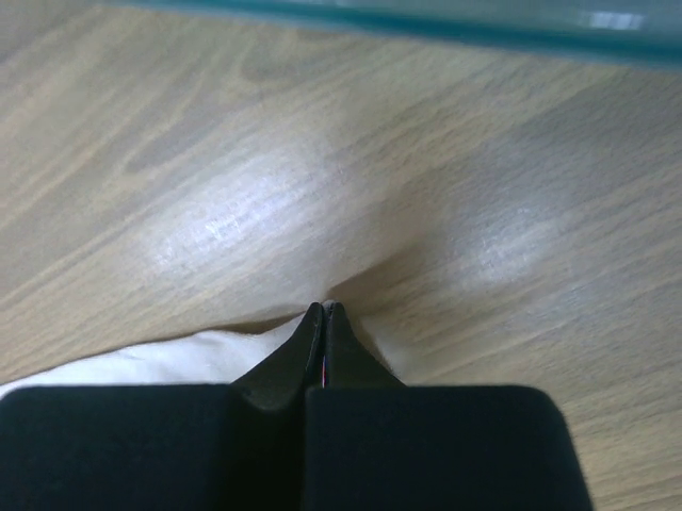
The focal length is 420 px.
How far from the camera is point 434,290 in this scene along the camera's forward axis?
0.15 metres

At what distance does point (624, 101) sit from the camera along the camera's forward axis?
0.396 ft

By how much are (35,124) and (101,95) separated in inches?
1.23

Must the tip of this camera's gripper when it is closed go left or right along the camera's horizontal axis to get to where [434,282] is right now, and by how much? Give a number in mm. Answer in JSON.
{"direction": "right", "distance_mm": 38}

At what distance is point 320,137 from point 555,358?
0.11 m

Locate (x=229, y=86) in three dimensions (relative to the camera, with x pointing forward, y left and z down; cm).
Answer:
(13.9, 3.8, -5.7)

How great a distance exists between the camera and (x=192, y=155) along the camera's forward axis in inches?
5.83

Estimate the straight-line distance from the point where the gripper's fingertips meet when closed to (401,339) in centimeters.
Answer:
3.0

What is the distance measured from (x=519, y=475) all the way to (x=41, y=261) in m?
0.20

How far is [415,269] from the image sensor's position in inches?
5.75

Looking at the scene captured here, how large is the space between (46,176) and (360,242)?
0.411 ft

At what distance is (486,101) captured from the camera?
0.13 meters

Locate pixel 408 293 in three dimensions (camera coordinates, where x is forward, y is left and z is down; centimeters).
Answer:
(14.9, -2.3, 1.3)

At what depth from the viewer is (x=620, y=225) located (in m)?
0.13

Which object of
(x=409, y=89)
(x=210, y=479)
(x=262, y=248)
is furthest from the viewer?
(x=262, y=248)

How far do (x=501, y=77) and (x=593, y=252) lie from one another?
0.207 feet

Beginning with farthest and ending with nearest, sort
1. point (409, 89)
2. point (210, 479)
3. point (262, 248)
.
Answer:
1. point (262, 248)
2. point (409, 89)
3. point (210, 479)

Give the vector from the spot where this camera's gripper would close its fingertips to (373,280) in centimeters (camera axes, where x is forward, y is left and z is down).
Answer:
(0.1, -1.7, -1.2)

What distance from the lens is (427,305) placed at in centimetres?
14.9

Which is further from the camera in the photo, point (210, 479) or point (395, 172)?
point (395, 172)

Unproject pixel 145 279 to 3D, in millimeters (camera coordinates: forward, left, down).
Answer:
(166, 79, 9)

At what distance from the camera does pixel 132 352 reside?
0.580ft

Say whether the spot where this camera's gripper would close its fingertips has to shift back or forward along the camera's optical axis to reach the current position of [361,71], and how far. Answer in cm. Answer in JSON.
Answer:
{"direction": "back", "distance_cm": 1.8}

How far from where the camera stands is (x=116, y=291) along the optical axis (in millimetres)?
170

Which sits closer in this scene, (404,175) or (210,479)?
(210,479)

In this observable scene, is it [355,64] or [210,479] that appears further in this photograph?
[355,64]

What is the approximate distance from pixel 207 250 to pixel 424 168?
0.09m
